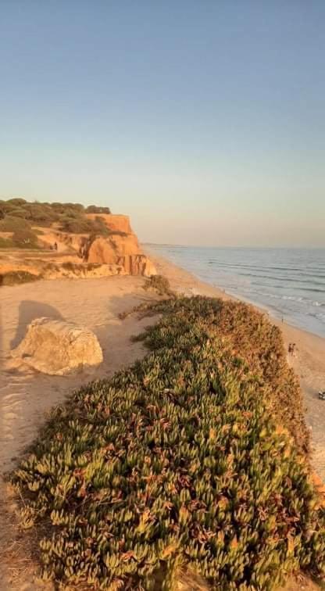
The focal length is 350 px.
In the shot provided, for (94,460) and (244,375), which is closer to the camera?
(94,460)

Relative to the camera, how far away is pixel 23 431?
5129 millimetres

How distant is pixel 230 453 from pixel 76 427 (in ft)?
6.33

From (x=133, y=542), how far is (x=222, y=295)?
25.4m

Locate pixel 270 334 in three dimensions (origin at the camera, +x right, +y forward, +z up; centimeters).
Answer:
(290, 935, -106)

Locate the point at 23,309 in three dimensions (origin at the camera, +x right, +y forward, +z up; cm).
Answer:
(-529, 1327, -55)

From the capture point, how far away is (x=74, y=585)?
2648 mm

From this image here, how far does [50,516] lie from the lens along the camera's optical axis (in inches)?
125

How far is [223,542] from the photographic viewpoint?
9.61ft

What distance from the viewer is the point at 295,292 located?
116 ft

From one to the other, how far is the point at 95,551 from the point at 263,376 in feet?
17.6

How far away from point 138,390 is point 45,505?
2143 mm

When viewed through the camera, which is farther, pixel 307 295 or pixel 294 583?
pixel 307 295

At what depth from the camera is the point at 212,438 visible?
3.97m

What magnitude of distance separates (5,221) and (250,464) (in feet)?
84.7

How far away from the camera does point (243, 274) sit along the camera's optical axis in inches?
1988

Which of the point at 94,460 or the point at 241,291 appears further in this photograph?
the point at 241,291

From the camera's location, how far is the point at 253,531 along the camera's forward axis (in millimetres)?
3111

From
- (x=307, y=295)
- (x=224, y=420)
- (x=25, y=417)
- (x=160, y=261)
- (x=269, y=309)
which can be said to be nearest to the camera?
(x=224, y=420)

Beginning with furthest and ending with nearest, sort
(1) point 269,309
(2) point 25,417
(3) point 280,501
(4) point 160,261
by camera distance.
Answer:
(4) point 160,261
(1) point 269,309
(2) point 25,417
(3) point 280,501

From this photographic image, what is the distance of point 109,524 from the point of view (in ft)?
9.71

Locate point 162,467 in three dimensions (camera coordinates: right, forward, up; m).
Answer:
(0.00, 3.59, -1.76)

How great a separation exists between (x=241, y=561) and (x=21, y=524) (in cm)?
194
